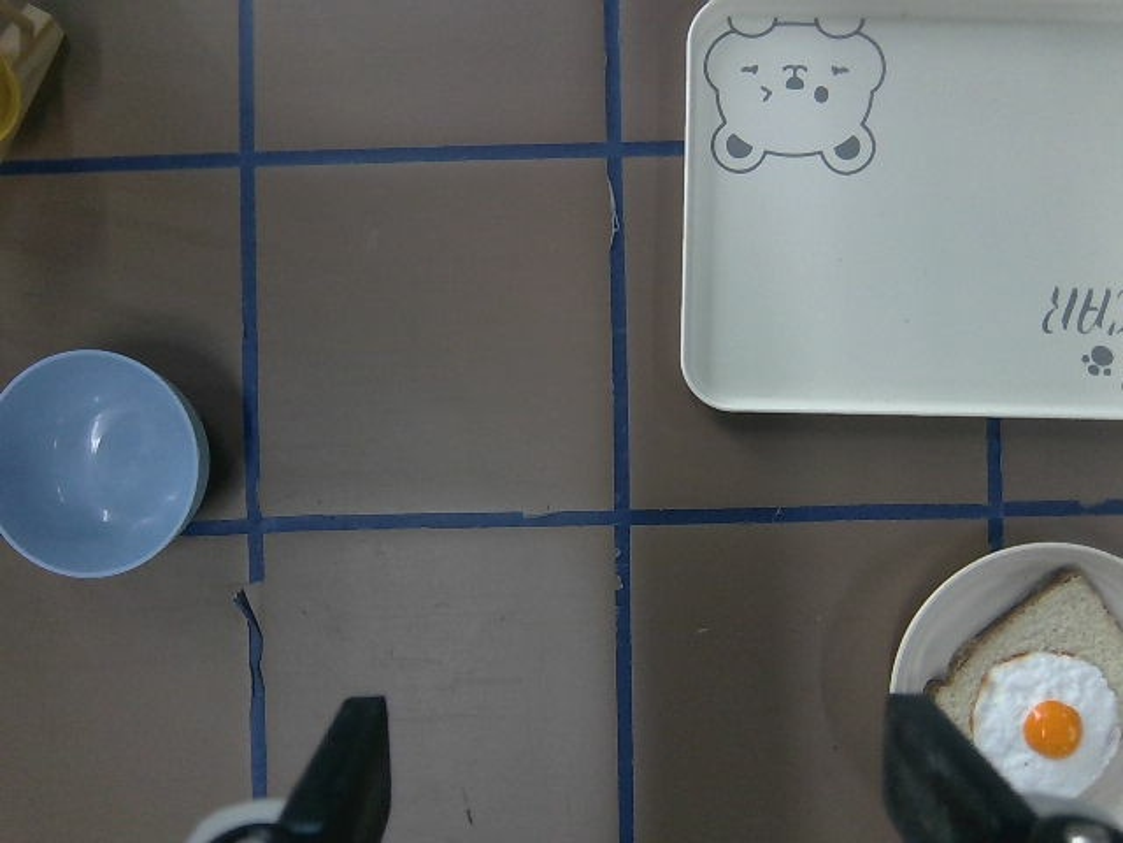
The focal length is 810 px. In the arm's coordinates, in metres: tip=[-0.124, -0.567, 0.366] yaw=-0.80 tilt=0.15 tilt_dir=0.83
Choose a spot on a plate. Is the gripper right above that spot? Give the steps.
Plate: at (902, 244)
Going straight down, the gripper lands at: (596, 535)
Error right in the image ≈ 0.199 m
Error up in the image ≈ 0.183 m
Image right, in the arm's axes = (cos(yaw), sin(yaw)) = (cos(-0.80), sin(-0.80)) = (0.697, -0.717)
Image up, in the arm's axes = (-sin(yaw), cos(yaw)) = (0.717, 0.697)
Move = error right × image right + error up × image up = 0.199 × (0.697, -0.717) + 0.183 × (0.717, 0.697) = (0.270, -0.015) m
New position = tip + move = (-0.124, -0.567) + (0.270, -0.015) = (0.146, -0.582) m
Length of the move = √(0.270² + (-0.015)²) = 0.270 m
Lined up (within 0.02 m)? 0.270 ≥ 0.02, so no
